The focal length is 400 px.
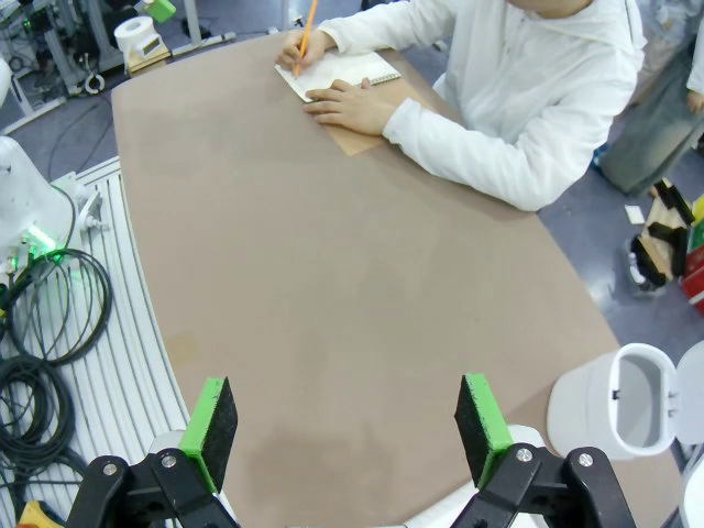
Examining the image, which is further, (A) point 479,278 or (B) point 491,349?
(A) point 479,278

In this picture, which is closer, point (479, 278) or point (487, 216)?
point (479, 278)

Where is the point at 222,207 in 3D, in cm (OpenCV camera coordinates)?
(-18.9, -9.8, 56.2)

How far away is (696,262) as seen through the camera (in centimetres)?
161.4

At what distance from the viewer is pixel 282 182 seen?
0.591m

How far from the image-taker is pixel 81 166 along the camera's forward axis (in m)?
1.611

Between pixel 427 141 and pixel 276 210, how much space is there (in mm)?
252

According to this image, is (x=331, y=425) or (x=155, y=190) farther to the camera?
(x=155, y=190)

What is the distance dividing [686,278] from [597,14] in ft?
6.564

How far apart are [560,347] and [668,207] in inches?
91.24

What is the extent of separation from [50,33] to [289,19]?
54.32 inches

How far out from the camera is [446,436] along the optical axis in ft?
1.495

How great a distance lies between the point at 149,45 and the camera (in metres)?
1.513

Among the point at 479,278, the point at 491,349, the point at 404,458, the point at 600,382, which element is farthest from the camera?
the point at 479,278

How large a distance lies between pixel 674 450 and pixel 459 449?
176.5cm

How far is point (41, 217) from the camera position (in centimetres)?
58.0

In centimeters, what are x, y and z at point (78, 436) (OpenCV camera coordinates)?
(-45.7, 27.2, 52.0)

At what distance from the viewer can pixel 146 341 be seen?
1.959ft

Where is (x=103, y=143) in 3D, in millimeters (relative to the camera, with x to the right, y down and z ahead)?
(-1250, -658, 1676)

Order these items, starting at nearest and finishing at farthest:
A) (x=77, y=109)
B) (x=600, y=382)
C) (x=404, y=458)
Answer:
(x=600, y=382) → (x=404, y=458) → (x=77, y=109)

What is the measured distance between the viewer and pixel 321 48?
688mm

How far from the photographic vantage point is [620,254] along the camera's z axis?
1.759 meters

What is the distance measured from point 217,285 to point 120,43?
1.741 m
